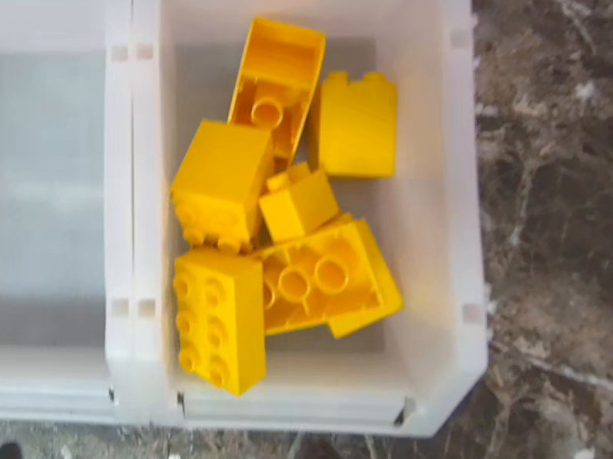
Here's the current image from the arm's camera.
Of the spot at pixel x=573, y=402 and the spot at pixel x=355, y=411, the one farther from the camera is the spot at pixel x=573, y=402.
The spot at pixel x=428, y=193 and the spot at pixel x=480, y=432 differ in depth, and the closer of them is the spot at pixel x=428, y=193.
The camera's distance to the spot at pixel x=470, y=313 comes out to 8.0 inches.
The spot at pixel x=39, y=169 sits 9.7 inches from the camera.
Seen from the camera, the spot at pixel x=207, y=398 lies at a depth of 8.7 inches.
